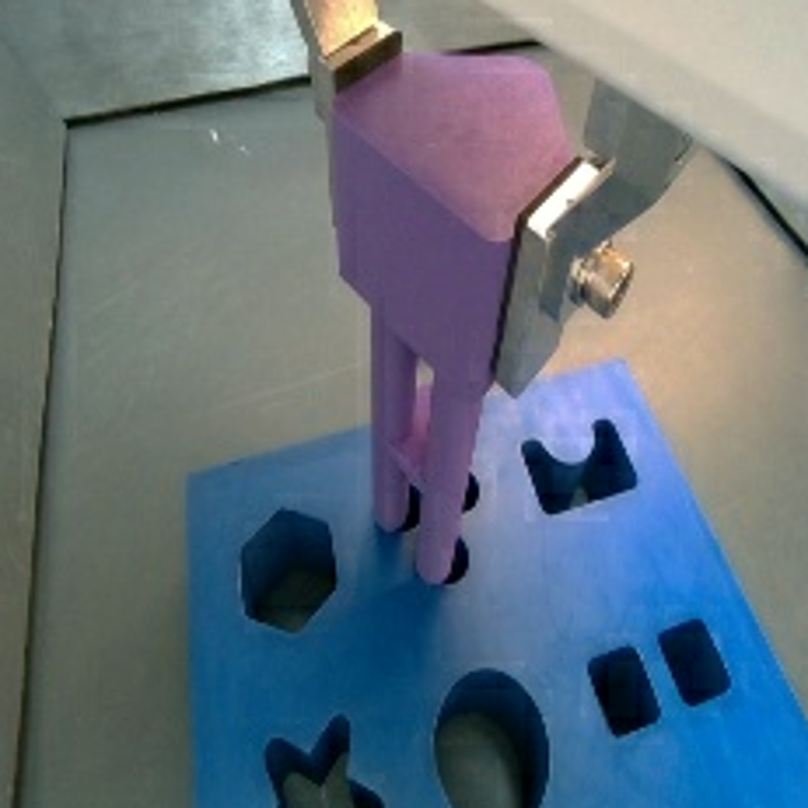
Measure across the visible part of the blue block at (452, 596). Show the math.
Physical size ≈ 23.2 cm
Opposite edges: (190, 596), (743, 596)
Apparent size = 743 − 190 = 553 px
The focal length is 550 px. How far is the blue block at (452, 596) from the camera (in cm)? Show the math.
Distance = focal length × physical size / apparent size = 550 × 23.2 / 553 = 23.1 cm
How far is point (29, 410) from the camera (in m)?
0.308
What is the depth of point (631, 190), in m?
0.107
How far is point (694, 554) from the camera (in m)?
0.240
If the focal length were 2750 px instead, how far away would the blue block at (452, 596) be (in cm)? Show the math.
Distance = focal length × physical size / apparent size = 2750 × 23.2 / 553 = 115.4 cm
